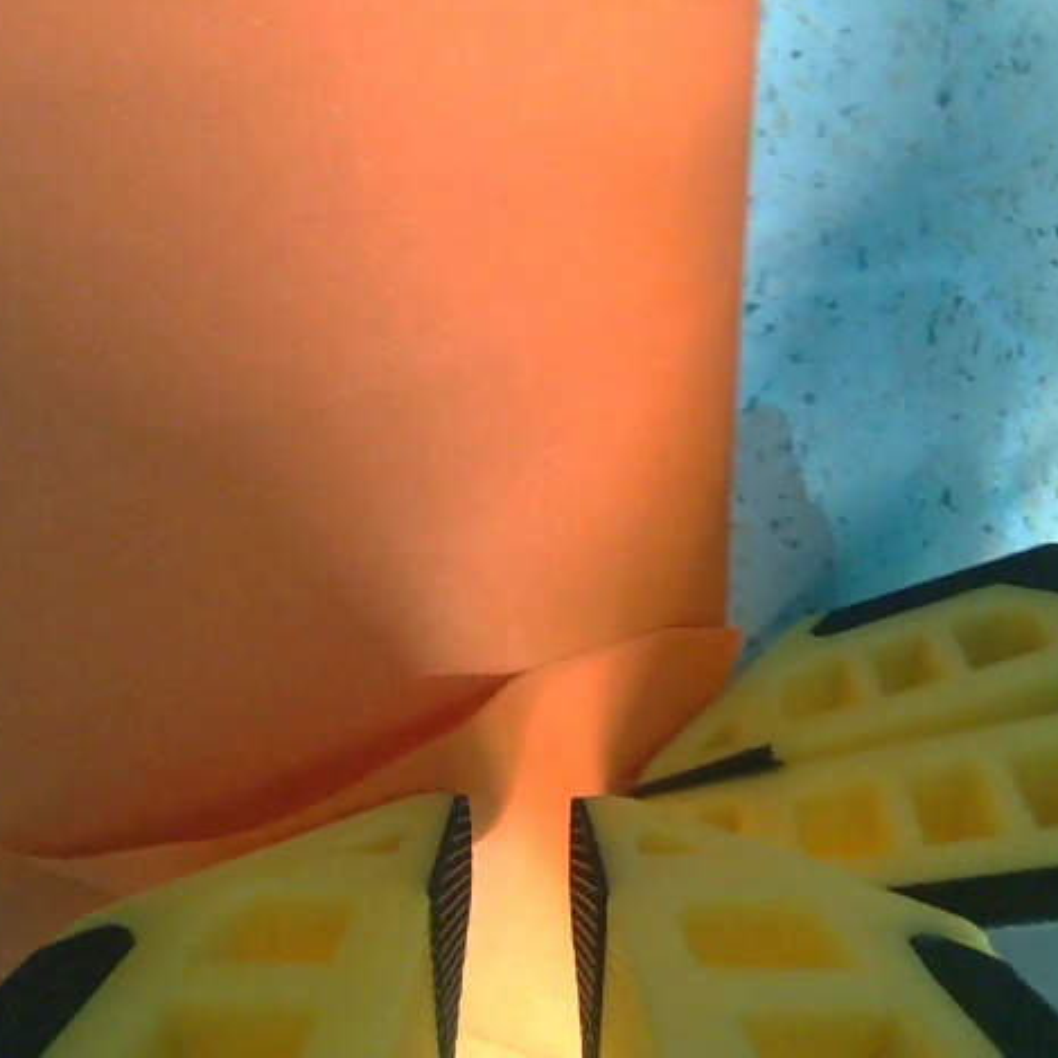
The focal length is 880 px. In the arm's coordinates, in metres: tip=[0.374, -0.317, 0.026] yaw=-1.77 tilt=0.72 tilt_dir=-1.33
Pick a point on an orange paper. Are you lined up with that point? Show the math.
Orange paper: pixel (265, 334)
Where the gripper would land if lowered straight down: (458, 795)
Error right in the picture ≈ -0.021 m
Error up in the picture ≈ 0.052 m
Picture right, in the arm's axes = (cos(yaw), sin(yaw)) = (cos(-1.77), sin(-1.77)) = (-0.198, -0.980)
Picture up, in the arm's axes = (-sin(yaw), cos(yaw)) = (0.980, -0.198)
Move = error right · picture right + error up · picture up = -0.021 · (-0.198, -0.980) + 0.052 · (0.980, -0.198) = (0.055, 0.010) m
Target = tip + move = (0.374, -0.317) + (0.055, 0.010) = (0.429, -0.307) m
Distance to move = √(0.055² + 0.010²) = 0.056 m
Lined up (within 0.02 m)? 0.056 ≥ 0.02, so no
